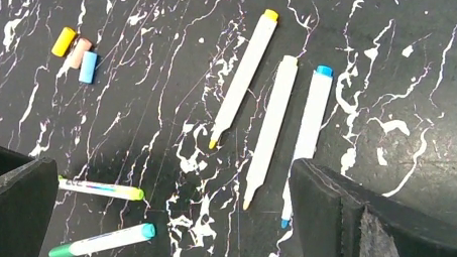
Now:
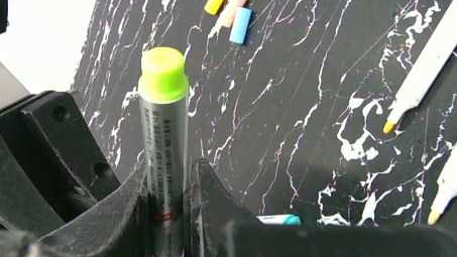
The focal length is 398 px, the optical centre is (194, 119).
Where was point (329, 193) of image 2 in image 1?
[174, 200]
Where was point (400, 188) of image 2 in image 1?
[223, 188]
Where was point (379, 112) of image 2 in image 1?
[205, 133]
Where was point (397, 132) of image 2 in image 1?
[218, 147]
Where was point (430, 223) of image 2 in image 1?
[244, 209]
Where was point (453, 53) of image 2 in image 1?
[248, 90]
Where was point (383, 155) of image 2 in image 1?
[211, 165]
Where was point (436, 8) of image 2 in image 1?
[235, 58]
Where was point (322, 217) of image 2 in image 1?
[171, 220]
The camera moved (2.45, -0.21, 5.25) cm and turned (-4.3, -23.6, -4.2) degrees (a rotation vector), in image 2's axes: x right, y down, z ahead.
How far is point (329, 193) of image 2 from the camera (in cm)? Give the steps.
Same point in image 1: (174, 200)
Lens distortion: small
Corrected for the turn = (174, 200) rotated by (4.3, 23.6, 4.2) degrees = (338, 178)
Shift in y = 178 − 193 = -15 px
Pixels from centre = 178 − 119 = 59 px
Depth = (focal length × move down − pixels from centre × move ahead) ÷ shift = (398 × (-0.21) − 59 × 5.25) ÷ (-15) = (-83.58 − 309.75) ÷ (-15) = -393.33 ÷ (-15) = 26.2 cm
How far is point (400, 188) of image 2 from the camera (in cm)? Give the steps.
Same point in image 1: (223, 188)
Lens distortion: small
Corrected for the turn = (223, 188) rotated by (4.3, 23.6, 4.2) degrees = (397, 172)
Shift in y = 172 − 188 = -16 px
Pixels from centre = 172 − 119 = 53 px
Depth = (focal length × move down − pixels from centre × move ahead) ÷ shift = (398 × (-0.21) − 53 × 5.25) ÷ (-16) = (-83.58 − 278.25) ÷ (-16) = -361.83 ÷ (-16) = 22.6 cm
